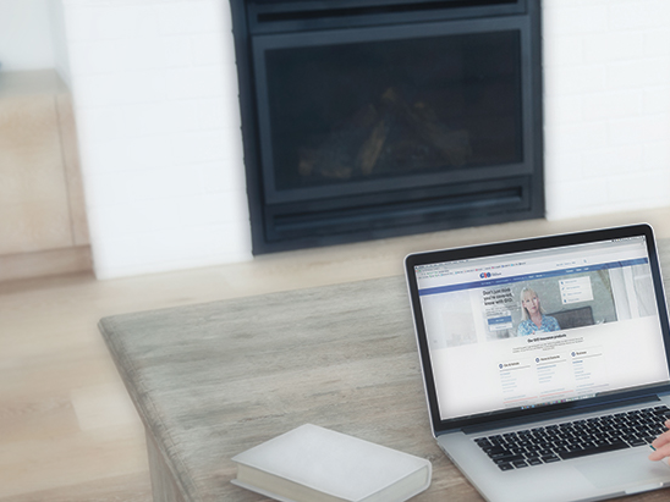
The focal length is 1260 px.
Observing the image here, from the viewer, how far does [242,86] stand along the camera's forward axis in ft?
11.5

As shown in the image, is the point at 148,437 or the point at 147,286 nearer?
the point at 148,437

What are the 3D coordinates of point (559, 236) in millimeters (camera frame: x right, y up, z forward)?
(225, 15, 1294)

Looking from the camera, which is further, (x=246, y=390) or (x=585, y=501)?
(x=246, y=390)

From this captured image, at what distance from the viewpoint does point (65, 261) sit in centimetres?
356

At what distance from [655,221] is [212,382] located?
2812 millimetres

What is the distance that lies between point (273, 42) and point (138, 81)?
39 centimetres

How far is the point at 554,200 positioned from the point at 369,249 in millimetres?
653

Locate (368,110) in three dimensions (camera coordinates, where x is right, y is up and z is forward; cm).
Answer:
(9, 41, 367)

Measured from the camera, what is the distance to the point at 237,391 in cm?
136

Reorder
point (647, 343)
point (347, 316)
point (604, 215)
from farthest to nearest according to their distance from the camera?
point (604, 215) → point (347, 316) → point (647, 343)

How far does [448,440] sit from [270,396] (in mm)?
219

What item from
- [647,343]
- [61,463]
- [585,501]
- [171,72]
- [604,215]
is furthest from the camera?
[604,215]

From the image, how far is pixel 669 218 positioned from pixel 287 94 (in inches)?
50.1

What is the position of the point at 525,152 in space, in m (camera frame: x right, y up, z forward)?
(0.57, 0.30, 3.88)

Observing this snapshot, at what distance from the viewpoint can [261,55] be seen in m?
3.47

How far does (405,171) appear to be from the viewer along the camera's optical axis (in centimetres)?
378

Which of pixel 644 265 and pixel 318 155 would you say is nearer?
pixel 644 265

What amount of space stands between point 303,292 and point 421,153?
2.16 meters

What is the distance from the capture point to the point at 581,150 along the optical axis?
12.9 feet

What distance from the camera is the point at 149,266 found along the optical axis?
3.58m

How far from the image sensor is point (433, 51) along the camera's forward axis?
3673 millimetres

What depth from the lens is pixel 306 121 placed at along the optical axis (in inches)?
142
